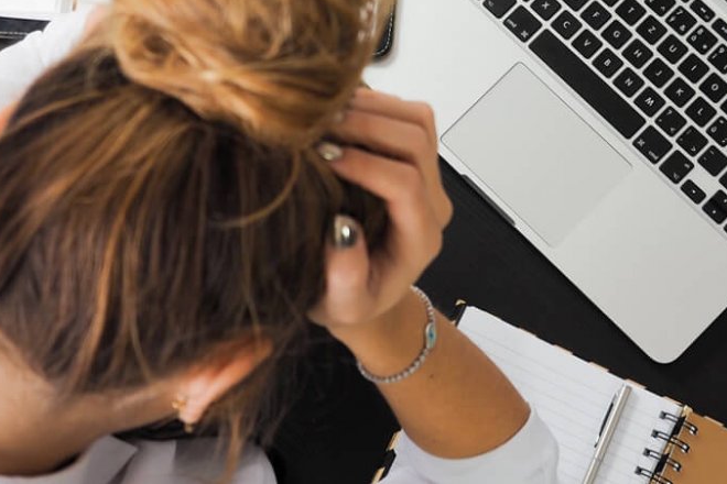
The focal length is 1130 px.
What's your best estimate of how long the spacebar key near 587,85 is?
about 9.3cm
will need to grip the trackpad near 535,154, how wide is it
about 10.6cm
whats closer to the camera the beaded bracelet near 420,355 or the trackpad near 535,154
the beaded bracelet
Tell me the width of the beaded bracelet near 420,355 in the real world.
about 5.4cm
